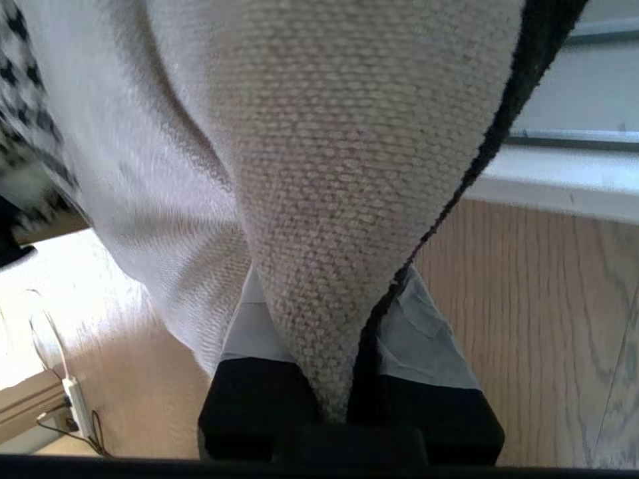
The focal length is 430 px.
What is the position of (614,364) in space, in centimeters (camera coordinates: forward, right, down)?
(28.9, 19.1, 8.1)

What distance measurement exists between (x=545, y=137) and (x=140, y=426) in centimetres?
108.2

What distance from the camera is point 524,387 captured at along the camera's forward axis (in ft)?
1.096

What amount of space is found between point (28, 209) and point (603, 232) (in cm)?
41.5

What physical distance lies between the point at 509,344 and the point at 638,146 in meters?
0.192

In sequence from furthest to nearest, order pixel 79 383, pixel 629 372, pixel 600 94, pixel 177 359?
pixel 79 383 > pixel 177 359 > pixel 629 372 > pixel 600 94

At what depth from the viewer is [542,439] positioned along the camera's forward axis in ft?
1.105

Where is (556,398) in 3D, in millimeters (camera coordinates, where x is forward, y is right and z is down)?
(321, 171, 116)

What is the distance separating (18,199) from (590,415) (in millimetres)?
459

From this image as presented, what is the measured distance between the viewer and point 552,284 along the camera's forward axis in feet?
0.981

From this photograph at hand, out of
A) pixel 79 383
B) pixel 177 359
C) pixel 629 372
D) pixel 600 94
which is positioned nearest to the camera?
pixel 600 94

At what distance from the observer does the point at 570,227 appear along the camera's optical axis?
28.1 cm

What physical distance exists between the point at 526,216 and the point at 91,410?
1388 millimetres

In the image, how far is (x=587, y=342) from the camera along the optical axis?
0.971 feet

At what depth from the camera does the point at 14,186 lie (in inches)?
12.60

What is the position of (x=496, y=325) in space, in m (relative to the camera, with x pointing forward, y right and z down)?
(0.334, 0.134, 0.066)

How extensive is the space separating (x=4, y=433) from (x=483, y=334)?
1530mm

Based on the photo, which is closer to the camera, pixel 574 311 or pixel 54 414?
pixel 574 311

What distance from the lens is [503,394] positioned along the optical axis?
0.347m

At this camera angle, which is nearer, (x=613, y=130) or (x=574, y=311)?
(x=613, y=130)

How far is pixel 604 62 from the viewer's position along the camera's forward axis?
0.585ft

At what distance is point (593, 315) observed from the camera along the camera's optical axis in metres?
0.289

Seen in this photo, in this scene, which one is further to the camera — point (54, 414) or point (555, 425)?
point (54, 414)
